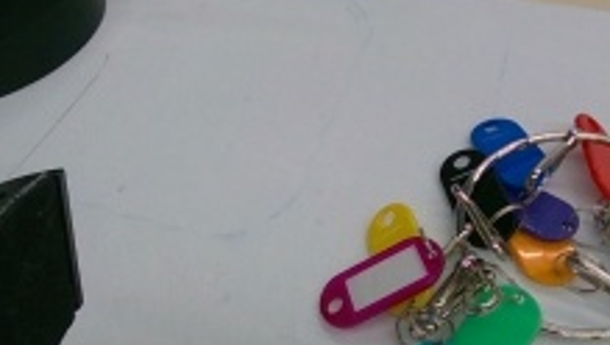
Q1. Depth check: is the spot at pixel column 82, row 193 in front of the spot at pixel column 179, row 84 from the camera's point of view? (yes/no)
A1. Yes.

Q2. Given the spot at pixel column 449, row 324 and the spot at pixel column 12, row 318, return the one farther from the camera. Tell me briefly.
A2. The spot at pixel column 449, row 324 is the farther one.

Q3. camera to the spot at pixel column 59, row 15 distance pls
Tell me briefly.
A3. The spot at pixel column 59, row 15 sits about 31.3 cm away.

